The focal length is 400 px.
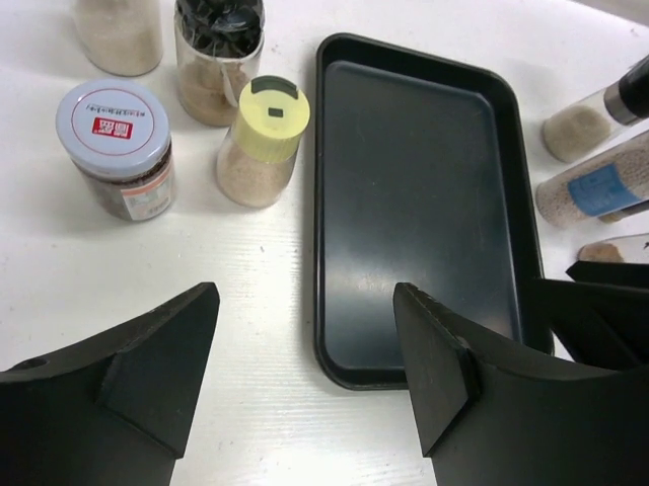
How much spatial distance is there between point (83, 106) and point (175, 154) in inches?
4.31

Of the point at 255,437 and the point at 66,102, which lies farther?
the point at 255,437

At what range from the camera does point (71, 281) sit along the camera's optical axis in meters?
0.288

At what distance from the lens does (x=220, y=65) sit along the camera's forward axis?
0.912 feet

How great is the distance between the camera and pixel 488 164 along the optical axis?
1.442 ft

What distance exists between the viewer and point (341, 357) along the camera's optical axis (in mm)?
332

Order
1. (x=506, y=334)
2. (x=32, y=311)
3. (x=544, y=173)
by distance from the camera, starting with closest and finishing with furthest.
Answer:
(x=32, y=311) < (x=506, y=334) < (x=544, y=173)

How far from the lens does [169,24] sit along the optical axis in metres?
0.367

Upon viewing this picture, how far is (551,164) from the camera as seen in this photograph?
47.3 centimetres

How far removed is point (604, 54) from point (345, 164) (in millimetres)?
478

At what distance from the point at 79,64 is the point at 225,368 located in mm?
283

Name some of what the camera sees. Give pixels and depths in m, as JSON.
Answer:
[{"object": "cream-capped bottle", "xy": [264, 136], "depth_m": 0.246}, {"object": "tray", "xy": [420, 203], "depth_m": 0.399}, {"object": "lilac-lidded jar", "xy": [114, 147], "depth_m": 0.228}]

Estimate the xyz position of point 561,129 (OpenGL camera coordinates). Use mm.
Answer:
(284, 139, -455)

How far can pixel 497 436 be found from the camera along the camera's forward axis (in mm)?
64

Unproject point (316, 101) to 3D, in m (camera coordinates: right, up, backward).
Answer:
(0.000, 0.136, -0.365)

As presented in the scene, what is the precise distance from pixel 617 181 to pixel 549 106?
0.591 feet

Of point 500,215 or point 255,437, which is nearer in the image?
point 255,437

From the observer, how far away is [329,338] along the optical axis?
333 mm
